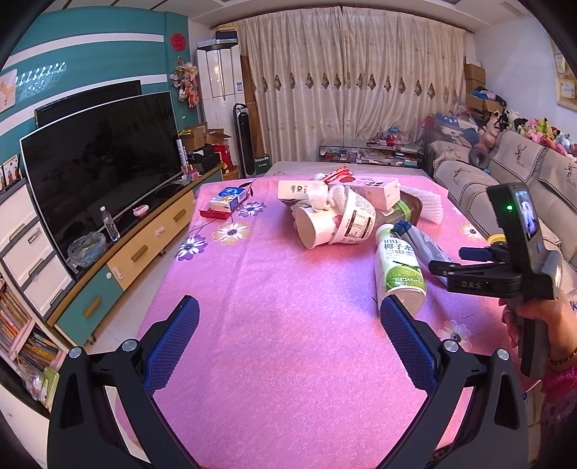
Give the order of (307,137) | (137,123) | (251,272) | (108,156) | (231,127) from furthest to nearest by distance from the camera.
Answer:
1. (307,137)
2. (231,127)
3. (137,123)
4. (108,156)
5. (251,272)

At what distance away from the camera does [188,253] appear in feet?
1.169

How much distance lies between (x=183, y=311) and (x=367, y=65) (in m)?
2.948

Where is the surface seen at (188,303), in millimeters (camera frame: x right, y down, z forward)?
(-48, 32, 98)

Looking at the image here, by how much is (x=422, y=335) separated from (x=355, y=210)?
0.761 feet

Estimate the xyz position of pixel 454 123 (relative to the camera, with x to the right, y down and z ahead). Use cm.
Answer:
(169.7, -116.2, 153.6)

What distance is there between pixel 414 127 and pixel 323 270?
2835mm

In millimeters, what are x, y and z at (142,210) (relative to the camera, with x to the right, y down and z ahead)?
(-992, -189, 1282)

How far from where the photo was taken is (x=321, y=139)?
2.634 metres

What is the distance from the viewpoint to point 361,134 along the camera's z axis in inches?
98.70

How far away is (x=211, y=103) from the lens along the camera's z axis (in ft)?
6.699

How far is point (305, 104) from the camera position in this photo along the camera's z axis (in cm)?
239.7

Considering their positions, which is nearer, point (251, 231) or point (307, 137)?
point (251, 231)

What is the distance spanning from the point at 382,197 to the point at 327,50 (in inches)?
108.28

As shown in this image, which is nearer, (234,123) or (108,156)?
(108,156)

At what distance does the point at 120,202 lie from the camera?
4.156 ft

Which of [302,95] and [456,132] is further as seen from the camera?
[302,95]

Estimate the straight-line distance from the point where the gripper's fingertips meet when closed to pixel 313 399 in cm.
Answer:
12.2

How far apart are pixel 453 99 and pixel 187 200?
322.0cm

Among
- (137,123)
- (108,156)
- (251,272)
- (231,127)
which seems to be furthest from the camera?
(231,127)

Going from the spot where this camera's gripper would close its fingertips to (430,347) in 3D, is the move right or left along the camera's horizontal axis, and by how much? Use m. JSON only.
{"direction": "right", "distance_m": 0.053}

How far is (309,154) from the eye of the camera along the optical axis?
274.3cm

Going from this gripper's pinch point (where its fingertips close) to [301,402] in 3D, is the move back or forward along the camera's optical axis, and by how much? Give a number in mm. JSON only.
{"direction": "forward", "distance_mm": 34}

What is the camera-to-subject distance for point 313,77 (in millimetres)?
2180

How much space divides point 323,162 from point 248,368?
248.2 centimetres

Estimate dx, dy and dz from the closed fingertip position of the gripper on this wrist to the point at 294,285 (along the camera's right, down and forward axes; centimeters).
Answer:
(1.0, 2.6, 14.6)

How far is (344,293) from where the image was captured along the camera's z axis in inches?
10.21
